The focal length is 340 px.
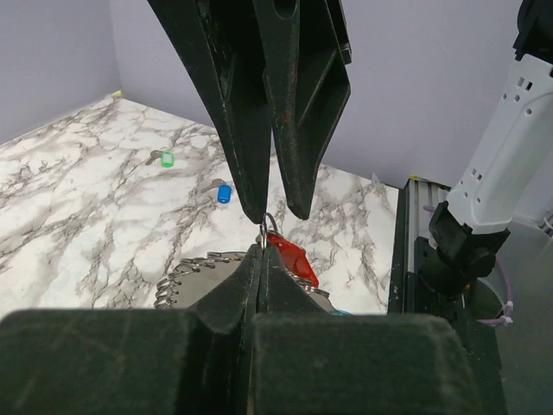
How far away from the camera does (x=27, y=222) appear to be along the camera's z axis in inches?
18.83

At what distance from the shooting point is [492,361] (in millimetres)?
441

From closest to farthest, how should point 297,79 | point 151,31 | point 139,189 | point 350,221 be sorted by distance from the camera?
point 297,79 < point 139,189 < point 350,221 < point 151,31

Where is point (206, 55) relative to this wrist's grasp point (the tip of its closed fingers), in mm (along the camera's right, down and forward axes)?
(-22, -80, -16)

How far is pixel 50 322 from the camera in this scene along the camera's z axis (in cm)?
3.3

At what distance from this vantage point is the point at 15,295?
395 millimetres

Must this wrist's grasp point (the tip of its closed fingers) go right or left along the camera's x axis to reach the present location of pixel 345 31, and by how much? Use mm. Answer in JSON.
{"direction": "right", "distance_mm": 38}

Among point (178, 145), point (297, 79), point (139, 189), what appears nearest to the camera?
point (297, 79)

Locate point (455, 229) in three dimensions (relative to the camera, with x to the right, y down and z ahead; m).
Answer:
(0.227, 0.023, 0.432)

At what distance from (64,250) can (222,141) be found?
1.376 feet

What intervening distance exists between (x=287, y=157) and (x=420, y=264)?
489 mm

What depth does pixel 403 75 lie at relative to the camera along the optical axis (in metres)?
0.647

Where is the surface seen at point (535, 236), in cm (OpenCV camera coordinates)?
(52.0, 5.0, 67.9)

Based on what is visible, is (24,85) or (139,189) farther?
(24,85)

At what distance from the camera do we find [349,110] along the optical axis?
0.715 metres

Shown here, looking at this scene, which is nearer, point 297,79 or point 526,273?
point 297,79

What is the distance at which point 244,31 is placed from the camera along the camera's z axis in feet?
0.511

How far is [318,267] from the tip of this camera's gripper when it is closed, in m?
0.378

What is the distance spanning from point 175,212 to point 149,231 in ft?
0.189

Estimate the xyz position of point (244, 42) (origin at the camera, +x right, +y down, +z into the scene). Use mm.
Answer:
(-16, -80, 159)

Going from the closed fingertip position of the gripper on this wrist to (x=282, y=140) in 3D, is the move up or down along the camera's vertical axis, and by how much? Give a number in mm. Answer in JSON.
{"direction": "up", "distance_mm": 46}

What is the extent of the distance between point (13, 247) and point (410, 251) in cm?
59.6

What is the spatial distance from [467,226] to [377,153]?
1.215 feet

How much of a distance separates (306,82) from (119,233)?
43.7 cm

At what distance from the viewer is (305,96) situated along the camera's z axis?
14.0 centimetres

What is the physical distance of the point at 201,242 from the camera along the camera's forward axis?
1.676 feet

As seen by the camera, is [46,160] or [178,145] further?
[178,145]
